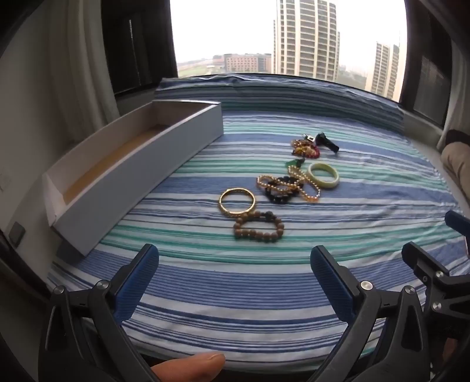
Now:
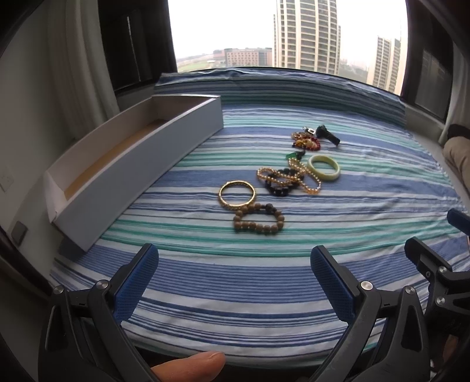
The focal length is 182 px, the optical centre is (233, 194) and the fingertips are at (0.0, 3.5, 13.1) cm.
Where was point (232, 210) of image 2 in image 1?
[233, 217]
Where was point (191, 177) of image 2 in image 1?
[191, 183]
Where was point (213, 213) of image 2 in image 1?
[213, 220]
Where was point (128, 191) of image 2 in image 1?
[128, 197]
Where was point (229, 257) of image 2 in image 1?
[229, 264]
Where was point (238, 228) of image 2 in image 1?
[238, 235]
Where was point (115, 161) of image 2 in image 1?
[115, 167]
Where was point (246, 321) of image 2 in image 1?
[247, 327]
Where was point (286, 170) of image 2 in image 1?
[286, 178]
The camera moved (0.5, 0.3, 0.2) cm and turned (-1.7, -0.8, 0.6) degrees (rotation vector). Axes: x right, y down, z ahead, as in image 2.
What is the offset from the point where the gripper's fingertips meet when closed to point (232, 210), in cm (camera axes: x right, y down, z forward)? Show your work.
In image 1: (233, 217)
Lens distortion: small
Corrected for the turn = (233, 217) rotated by (1.7, 0.8, -0.6) degrees = (236, 212)
Parallax in x = 236 - 232 = 4 px, too small to triangulate
Depth ~ 29.0 cm
Right of the camera = (x - centre x) * depth / focal length = (232 - 233) * 29.0 / 182 = -0.2 cm
Down from the camera = (y - centre y) * depth / focal length = (210 - 194) * 29.0 / 182 = 2.5 cm
From the fingertips = (right, down, depth) - fingertips = (-0.2, 2.5, 29.0) - (0.0, 3.5, 13.1) = (-0.2, -1.0, 15.9) cm
Would the fingertips close on that exact spot? no
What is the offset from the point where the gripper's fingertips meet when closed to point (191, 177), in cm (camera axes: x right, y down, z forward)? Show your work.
In image 1: (191, 183)
Lens distortion: small
Corrected for the turn = (191, 183) rotated by (1.7, 0.8, -0.6) degrees = (193, 178)
Parallax in x = 193 - 191 = 2 px, too small to triangulate
Depth ~ 35.3 cm
Right of the camera = (x - centre x) * depth / focal length = (191 - 233) * 35.3 / 182 = -8.1 cm
Down from the camera = (y - centre y) * depth / focal length = (177 - 194) * 35.3 / 182 = -3.3 cm
From the fingertips = (right, down, depth) - fingertips = (-8.1, -3.3, 35.3) - (0.0, 3.5, 13.1) = (-8.1, -6.8, 22.2) cm
Would the fingertips close on that exact spot? no
